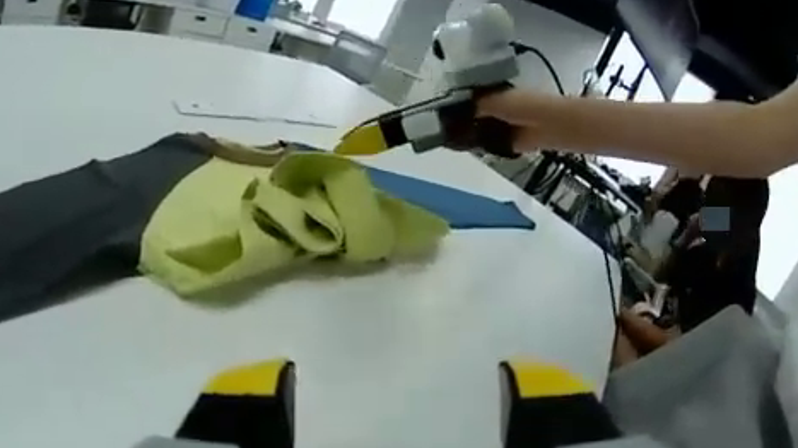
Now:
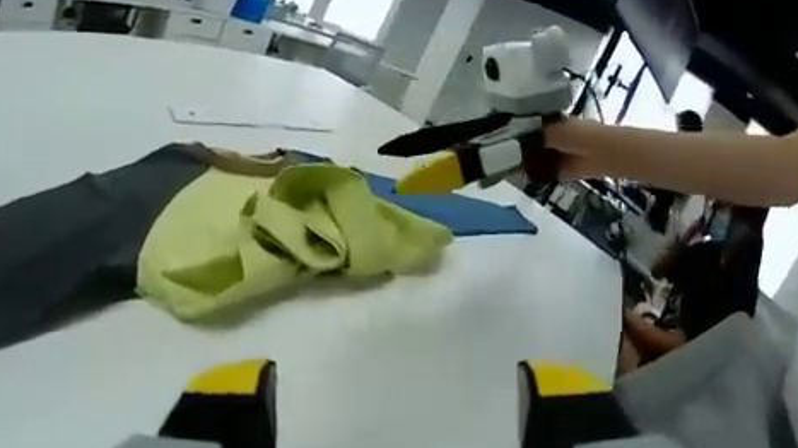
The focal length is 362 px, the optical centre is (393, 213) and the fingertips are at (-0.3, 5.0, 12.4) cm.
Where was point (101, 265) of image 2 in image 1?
[105, 244]
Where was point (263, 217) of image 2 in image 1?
[263, 201]
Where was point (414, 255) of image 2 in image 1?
[410, 244]
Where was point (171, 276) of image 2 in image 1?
[174, 254]
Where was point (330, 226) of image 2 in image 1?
[328, 213]
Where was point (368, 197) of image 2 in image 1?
[366, 187]
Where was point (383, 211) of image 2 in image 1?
[380, 201]
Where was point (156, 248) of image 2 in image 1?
[159, 229]
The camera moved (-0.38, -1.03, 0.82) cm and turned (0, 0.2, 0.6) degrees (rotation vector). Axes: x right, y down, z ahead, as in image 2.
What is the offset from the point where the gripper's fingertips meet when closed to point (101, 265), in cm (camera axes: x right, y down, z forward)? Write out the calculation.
Same point in image 1: (105, 244)
Lens distortion: too large to triangulate
Depth ≈ 17.1 cm
Right of the camera ≈ -18.5 cm
Down from the camera ≈ 3.3 cm
From the fingertips = (right, down, depth) - fingertips = (-18.5, 3.3, 17.1) - (-0.3, 5.0, 12.4) = (-18.2, -1.7, 4.7) cm
Between the fingers? no
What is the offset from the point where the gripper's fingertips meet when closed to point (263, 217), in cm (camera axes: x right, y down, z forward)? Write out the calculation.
Same point in image 1: (263, 201)
Lens distortion: small
Corrected for the turn = (263, 201) rotated by (0, -0.2, -0.6) degrees = (261, 202)
Shift in y = 202 - 217 = -15 px
Pixels from centre = 202 - 213 = -11 px
Depth = (focal length × move down - pixels from centre × move ahead) / shift = (362 × (-1.03) - (-11) × 0.82) / (-15) = (-372.86 - (-9.02)) / (-15) = -363.84 / (-15) = 24.3 cm
Right of the camera ≈ -9.1 cm
Down from the camera ≈ 0.3 cm
From the fingertips = (right, down, depth) - fingertips = (-9.1, 0.3, 24.3) - (-0.3, 5.0, 12.4) = (-8.8, -4.7, 11.9) cm
Between the fingers? no
